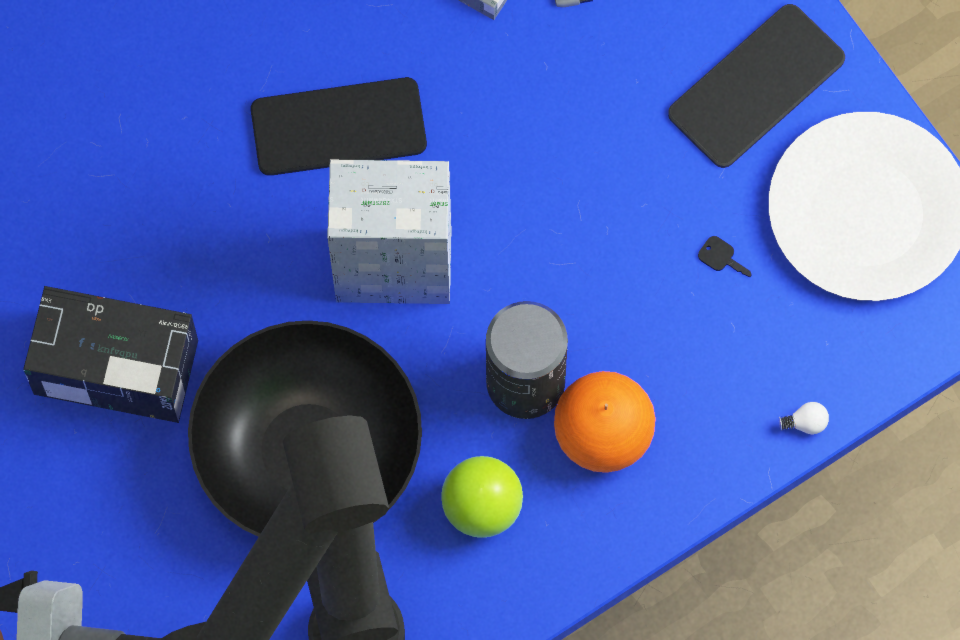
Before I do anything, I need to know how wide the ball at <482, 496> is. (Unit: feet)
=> 0.2ft.
